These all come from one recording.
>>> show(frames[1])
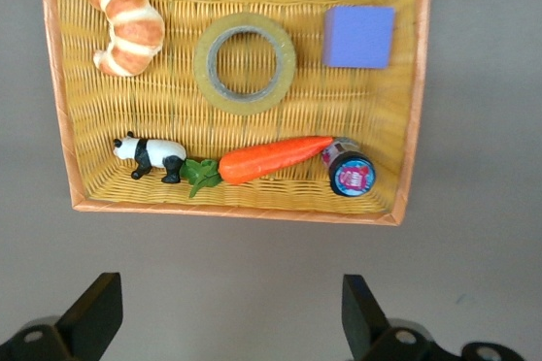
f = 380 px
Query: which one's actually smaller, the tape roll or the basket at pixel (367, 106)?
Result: The tape roll
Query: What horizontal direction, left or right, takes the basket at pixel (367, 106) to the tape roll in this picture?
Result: Left
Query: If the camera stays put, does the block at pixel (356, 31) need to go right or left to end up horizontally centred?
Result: Left
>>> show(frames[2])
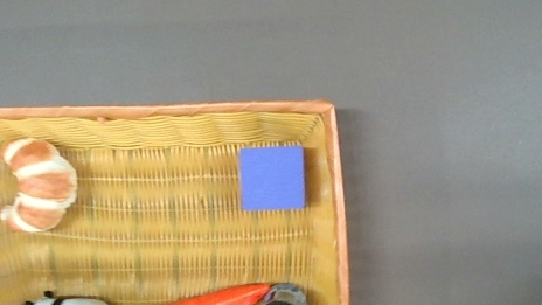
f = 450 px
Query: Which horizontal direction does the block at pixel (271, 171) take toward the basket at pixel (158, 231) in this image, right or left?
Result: Left
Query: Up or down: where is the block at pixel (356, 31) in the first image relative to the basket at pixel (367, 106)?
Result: Up
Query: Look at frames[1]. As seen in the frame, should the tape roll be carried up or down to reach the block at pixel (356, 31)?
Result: Up
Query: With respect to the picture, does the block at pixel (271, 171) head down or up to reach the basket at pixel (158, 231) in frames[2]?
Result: Down
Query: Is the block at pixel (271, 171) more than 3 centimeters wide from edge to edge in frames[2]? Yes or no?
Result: Yes
